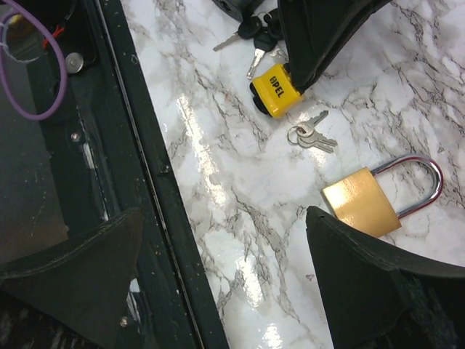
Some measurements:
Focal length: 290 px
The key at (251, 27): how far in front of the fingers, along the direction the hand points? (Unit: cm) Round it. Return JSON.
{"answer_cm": 26}
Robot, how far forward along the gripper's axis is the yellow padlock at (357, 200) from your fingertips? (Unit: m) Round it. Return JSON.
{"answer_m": 0.08}
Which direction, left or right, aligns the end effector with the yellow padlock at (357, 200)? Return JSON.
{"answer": "right"}
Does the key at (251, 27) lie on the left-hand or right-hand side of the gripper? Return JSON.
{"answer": "right"}
